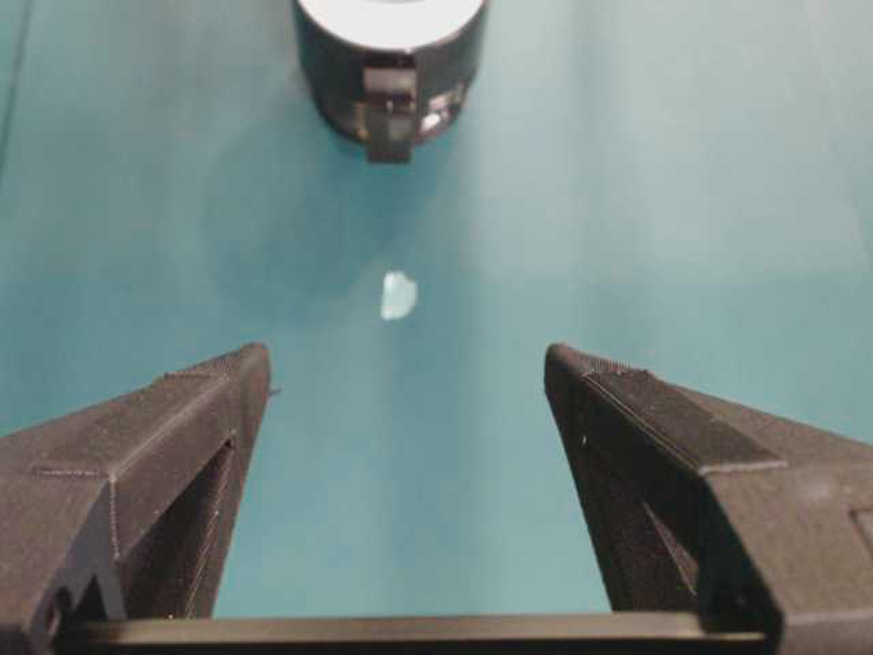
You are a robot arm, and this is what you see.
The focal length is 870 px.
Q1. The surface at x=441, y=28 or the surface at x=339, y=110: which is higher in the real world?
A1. surface at x=441, y=28

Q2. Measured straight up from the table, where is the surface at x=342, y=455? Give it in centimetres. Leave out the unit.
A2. 0.0

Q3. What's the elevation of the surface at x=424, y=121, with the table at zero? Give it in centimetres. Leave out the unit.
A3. 2.0

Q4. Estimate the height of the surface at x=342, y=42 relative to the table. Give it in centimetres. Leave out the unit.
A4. 6.2

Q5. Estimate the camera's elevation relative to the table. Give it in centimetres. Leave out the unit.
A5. 29.7

